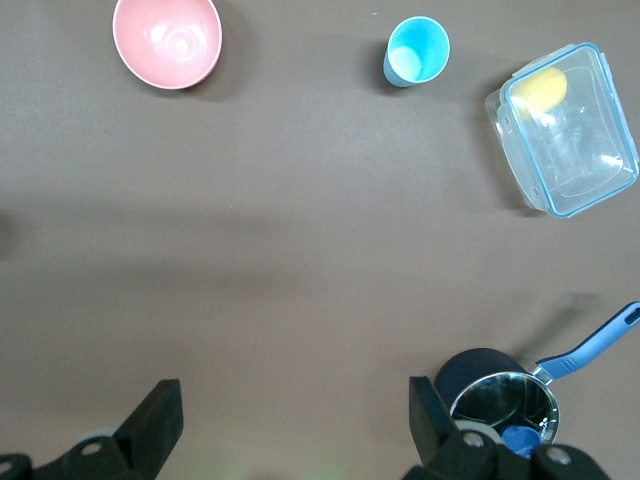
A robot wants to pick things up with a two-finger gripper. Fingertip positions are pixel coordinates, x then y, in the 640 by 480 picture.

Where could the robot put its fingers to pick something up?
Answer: [[384, 82], [399, 68]]

